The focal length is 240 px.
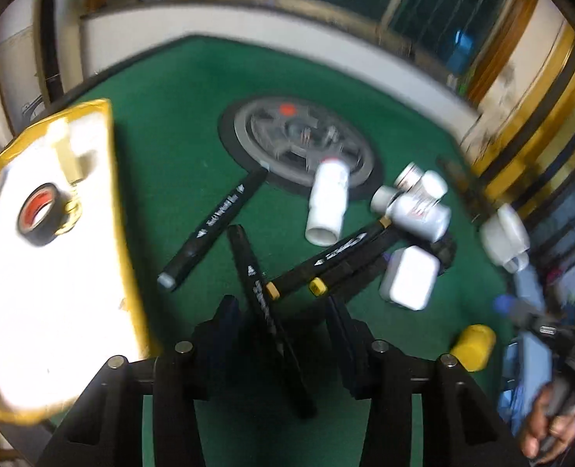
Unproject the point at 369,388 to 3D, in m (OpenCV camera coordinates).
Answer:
(0.027, 0.050, 0.063)

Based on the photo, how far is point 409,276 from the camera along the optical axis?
0.18 m

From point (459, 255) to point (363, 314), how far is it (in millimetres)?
196

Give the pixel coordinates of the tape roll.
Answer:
(41,215)

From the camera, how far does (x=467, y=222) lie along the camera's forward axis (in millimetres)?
321

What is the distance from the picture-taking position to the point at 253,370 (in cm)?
13.6

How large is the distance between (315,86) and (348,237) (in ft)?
1.19

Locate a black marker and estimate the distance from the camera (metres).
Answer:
(255,283), 0.157 metres

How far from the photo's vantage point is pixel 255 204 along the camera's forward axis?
0.21 meters

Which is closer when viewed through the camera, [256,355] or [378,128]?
[256,355]

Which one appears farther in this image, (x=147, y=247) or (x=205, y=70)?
(x=205, y=70)

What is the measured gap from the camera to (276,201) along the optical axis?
0.712ft

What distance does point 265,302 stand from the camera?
5.93 inches

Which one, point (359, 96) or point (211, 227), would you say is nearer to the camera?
point (211, 227)

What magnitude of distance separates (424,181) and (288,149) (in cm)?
15.7

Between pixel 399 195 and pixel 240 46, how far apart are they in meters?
0.58

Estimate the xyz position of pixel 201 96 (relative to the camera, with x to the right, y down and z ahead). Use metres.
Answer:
(-0.122, -0.198, 0.289)

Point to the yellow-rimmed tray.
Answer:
(115, 201)

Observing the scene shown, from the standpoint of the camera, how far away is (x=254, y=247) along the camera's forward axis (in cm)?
18.5

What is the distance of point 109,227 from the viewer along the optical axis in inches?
5.87
